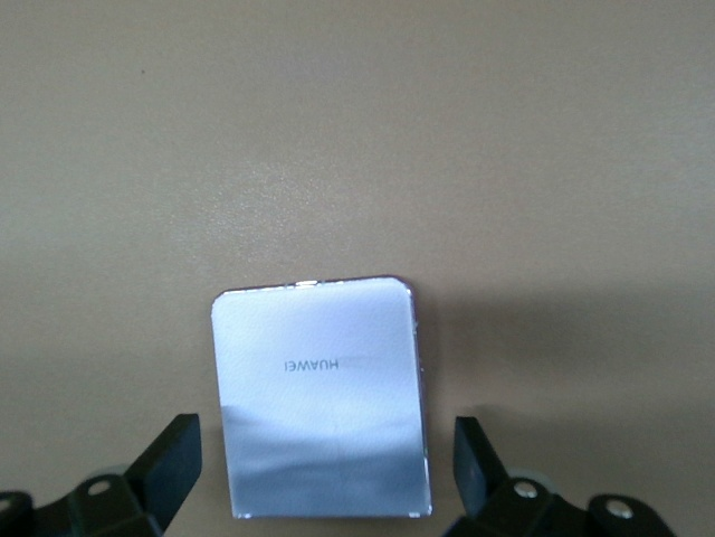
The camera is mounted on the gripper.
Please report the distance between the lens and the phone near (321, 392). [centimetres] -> The camera is 15.4 cm from the phone near (321, 392).
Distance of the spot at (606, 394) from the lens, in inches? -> 6.2 in from the camera.
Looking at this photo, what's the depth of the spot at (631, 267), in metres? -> I'd estimate 0.158 m.
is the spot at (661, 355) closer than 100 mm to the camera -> No
